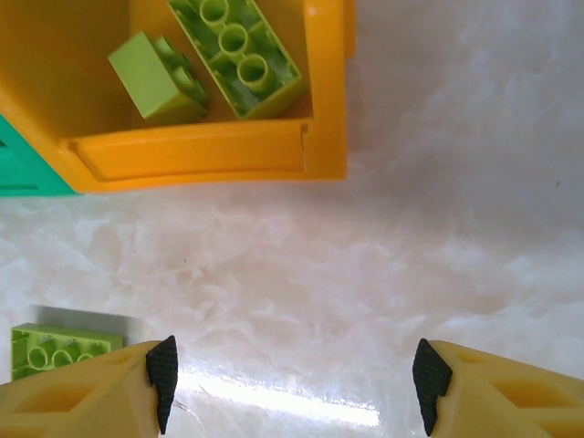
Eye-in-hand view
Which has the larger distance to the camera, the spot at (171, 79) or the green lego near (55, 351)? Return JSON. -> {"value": "green lego near (55, 351)"}
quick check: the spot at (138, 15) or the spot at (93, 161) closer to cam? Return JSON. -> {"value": "spot at (93, 161)"}
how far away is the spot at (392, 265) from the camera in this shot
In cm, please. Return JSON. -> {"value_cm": 16.3}
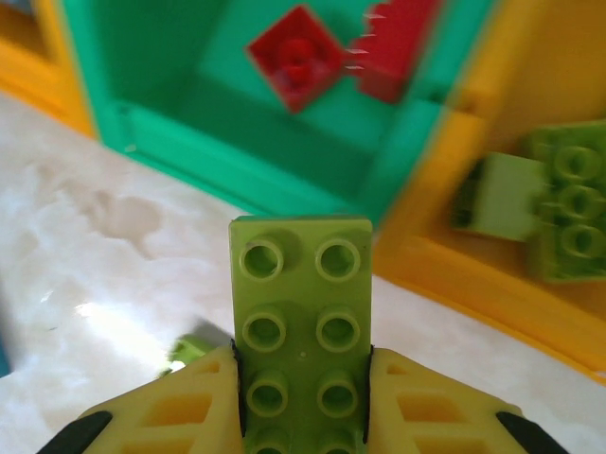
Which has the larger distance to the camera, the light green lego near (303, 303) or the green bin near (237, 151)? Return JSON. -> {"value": "green bin"}
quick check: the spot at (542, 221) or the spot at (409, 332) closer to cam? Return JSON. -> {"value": "spot at (542, 221)"}
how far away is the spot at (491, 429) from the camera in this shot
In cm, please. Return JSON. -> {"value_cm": 5.7}
